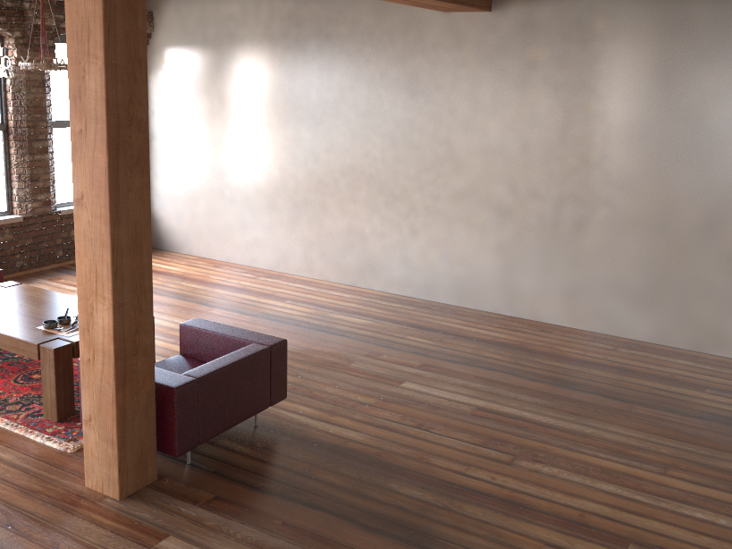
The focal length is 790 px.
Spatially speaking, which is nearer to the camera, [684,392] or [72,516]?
[72,516]

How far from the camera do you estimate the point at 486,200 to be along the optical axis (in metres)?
8.14

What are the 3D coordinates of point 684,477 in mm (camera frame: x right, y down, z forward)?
(2021, 1283, 5051)

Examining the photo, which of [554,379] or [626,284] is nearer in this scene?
[554,379]

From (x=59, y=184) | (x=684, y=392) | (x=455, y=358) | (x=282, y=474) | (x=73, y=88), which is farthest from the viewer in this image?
(x=59, y=184)

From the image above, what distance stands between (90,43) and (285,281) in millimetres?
5484

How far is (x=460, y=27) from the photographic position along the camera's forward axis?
7.90 m

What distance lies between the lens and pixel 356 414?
5.87 m

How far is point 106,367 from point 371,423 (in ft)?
6.53

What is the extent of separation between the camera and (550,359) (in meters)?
7.04

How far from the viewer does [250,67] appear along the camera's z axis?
30.9 ft

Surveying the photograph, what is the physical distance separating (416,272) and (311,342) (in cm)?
188

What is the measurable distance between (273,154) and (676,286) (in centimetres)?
483

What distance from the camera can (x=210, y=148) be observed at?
1001cm

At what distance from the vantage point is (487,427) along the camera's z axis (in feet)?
18.7

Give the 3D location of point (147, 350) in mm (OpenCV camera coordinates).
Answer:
(-1261, 437, 4657)

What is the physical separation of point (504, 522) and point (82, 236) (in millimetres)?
2831

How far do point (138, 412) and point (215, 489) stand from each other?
0.65 m

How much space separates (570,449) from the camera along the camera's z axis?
17.7ft

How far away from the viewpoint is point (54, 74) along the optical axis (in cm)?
647

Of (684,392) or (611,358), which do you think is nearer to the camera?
(684,392)

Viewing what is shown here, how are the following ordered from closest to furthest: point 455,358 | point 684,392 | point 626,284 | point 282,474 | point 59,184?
point 282,474 < point 684,392 < point 455,358 < point 626,284 < point 59,184

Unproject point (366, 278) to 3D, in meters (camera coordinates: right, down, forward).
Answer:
(0.00, 0.04, 9.14)
